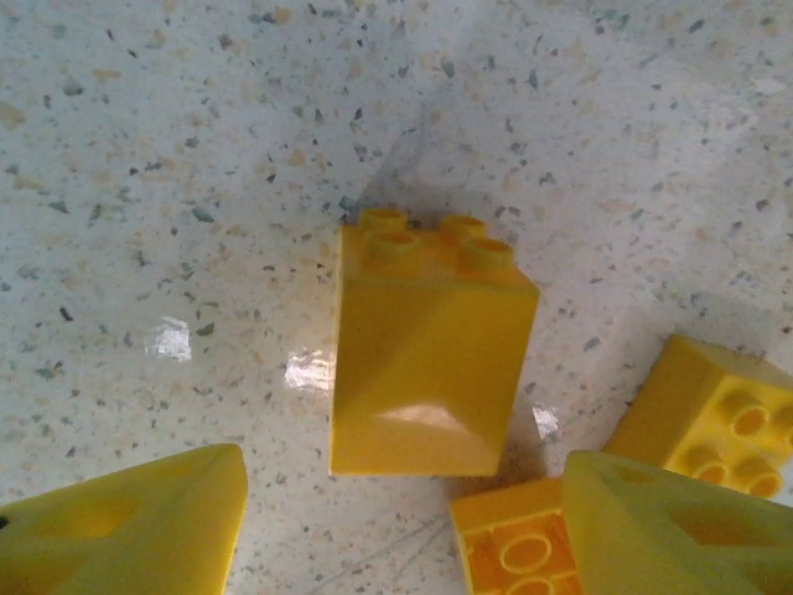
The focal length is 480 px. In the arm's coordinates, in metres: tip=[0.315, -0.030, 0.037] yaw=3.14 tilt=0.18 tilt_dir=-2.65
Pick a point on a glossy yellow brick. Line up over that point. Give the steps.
Glossy yellow brick: pixel (428, 360)
Spot straight below the gripper: (402, 474)
Offset right in the image ≈ 0.004 m
Offset up in the image ≈ 0.027 m
Image right, in the arm's axes = (cos(yaw), sin(yaw)) = (cos(3.14), sin(3.14)) = (-1.000, 0.002)
Image up, in the arm's axes = (-sin(yaw), cos(yaw)) = (-0.002, -1.000)
Move = offset right × image right + offset up × image up = 0.004 × (-1.000, 0.002) + 0.027 × (-0.002, -1.000) = (-0.004, -0.027) m
New position = tip + move = (0.315, -0.030) + (-0.004, -0.027) = (0.311, -0.057) m
Length of the move = √((-0.004)² + (-0.027)²) = 0.027 m
Lined up already (within 0.02 m)? 0.027 ≥ 0.02, so no
